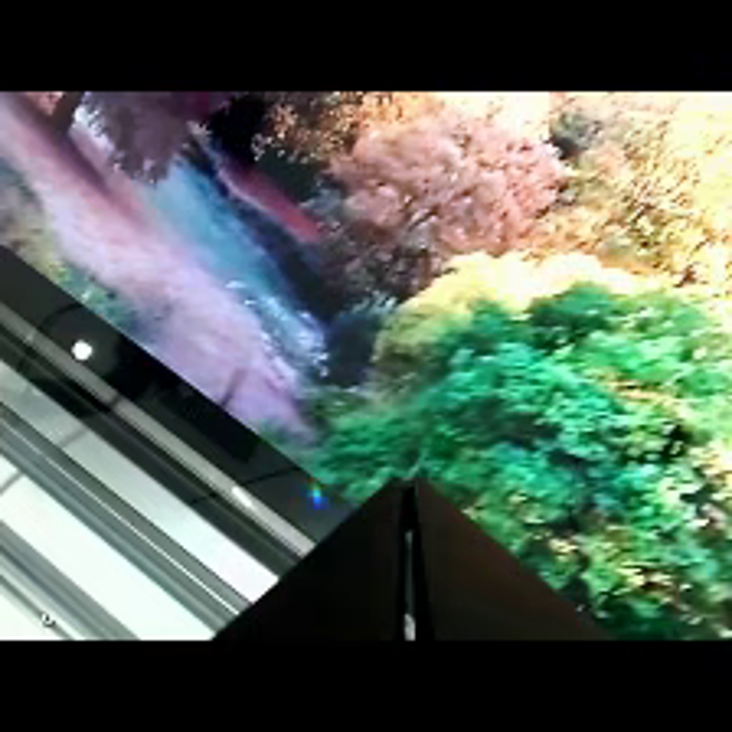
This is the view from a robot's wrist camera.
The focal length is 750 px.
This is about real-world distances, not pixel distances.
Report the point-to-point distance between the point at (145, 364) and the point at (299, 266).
4.3 inches.
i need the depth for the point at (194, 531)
16.7 inches.
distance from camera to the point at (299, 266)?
14.4 inches.
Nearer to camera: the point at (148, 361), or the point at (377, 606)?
The point at (377, 606).
